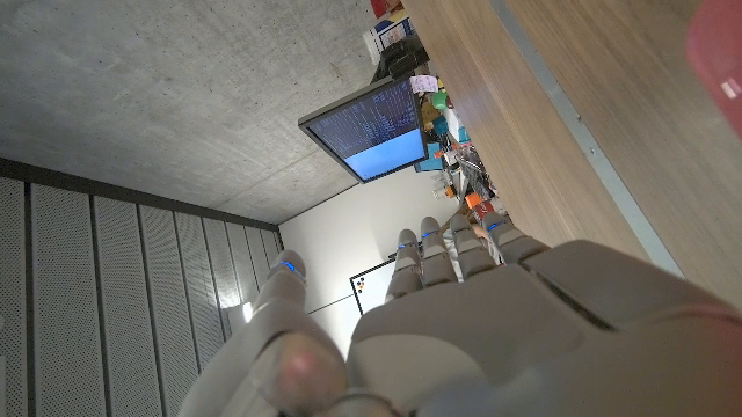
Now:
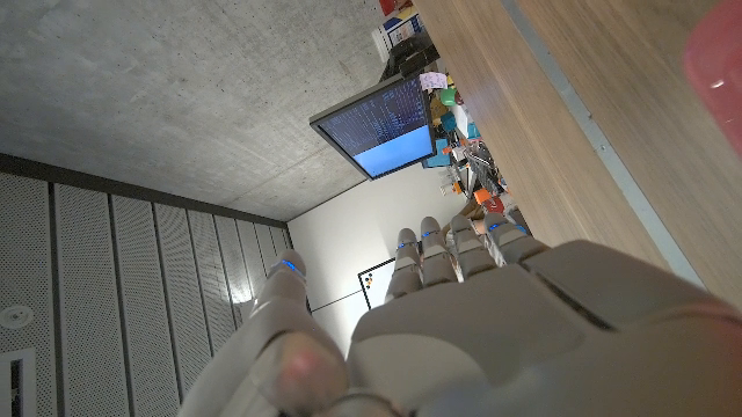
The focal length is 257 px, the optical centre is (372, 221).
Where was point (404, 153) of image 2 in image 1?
[395, 156]
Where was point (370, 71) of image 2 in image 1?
[362, 73]
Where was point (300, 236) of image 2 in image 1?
[292, 240]
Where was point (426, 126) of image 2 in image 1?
[417, 130]
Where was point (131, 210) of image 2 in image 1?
[114, 211]
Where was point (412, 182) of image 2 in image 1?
[404, 186]
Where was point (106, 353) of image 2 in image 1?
[83, 362]
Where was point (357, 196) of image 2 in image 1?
[350, 199]
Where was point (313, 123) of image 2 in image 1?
[302, 124]
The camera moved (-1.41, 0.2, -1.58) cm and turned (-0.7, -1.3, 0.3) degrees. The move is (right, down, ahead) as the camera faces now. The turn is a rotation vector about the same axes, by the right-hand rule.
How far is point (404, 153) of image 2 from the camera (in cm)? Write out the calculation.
In image 1: (395, 156)
Lens distortion: small
With the camera's turn undone = (395, 156) rotated by (0.7, 1.3, -0.3) degrees = (401, 152)
Disparity in x = 401 − 404 = -3 px, too small to triangulate
Estimated depth ≈ 122.9 cm
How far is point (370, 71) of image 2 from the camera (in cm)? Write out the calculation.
In image 1: (362, 73)
Lens distortion: small, but non-square pixels can throw off triangulation
Estimated depth ≈ 133.5 cm
